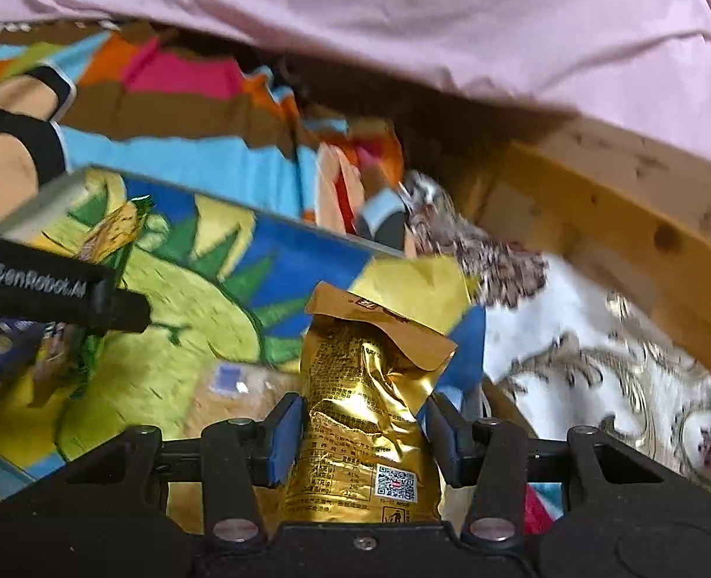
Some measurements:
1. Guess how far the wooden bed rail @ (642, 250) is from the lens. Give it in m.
0.323m
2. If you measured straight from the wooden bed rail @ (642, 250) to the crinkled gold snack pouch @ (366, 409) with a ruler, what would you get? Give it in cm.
32.1cm
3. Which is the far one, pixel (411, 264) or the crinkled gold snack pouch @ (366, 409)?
pixel (411, 264)
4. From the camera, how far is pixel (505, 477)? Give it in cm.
7.1cm
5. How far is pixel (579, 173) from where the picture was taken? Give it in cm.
40.7cm
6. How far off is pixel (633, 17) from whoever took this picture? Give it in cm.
41.2cm
